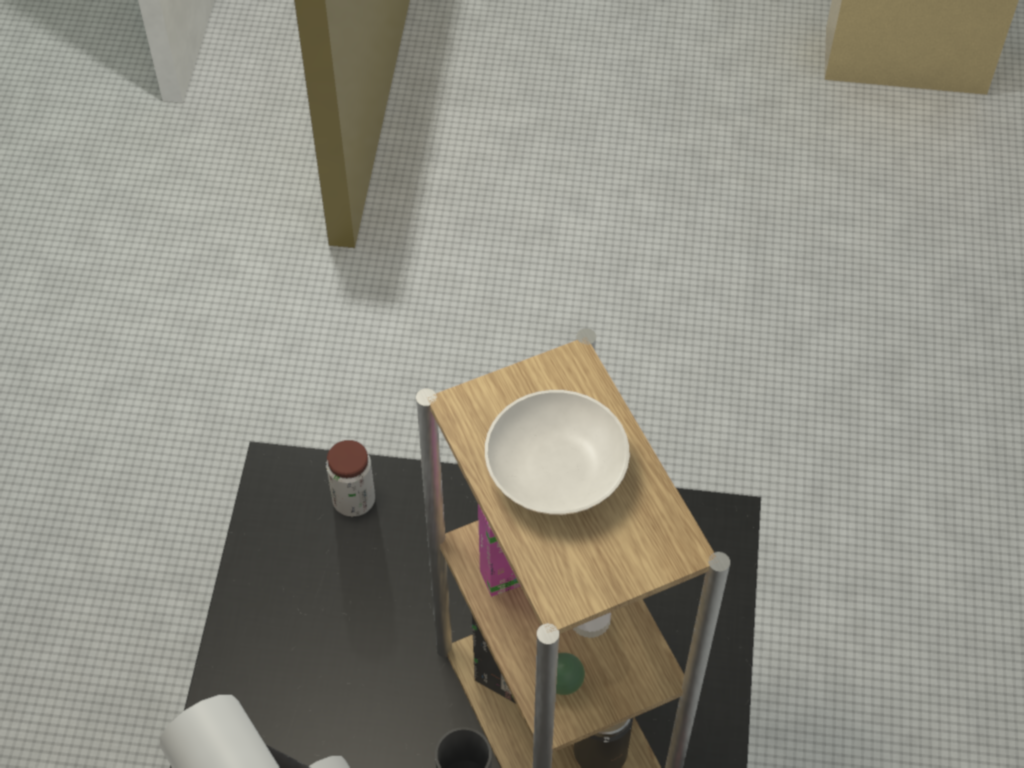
I'd like to know which is nearer the camera: the ball at (569, 674) or the jar at (350, 478). Answer: The ball.
What's the 3D distance the bowl at (557, 452) to the ball at (569, 674)? Round it. Answer: Roughly 0.3 metres.
Calculate the distance from the jar at (350, 478) to point (833, 63). Round it. Answer: Roughly 2.0 metres.
How far does the camera sit from the bowl at (557, 452)? Round it. Answer: Roughly 1.8 metres.
between point (573, 746) and point (833, 63) which is further from camera Answer: Point (833, 63).
need distance point (69, 81) to point (362, 505)
Round it. Answer: Roughly 1.9 metres.
nearer the camera? point (362, 505) or point (69, 81) Answer: Point (362, 505).
what is distance between point (798, 283) and point (861, 678)
Round it. Answer: Roughly 0.9 metres.
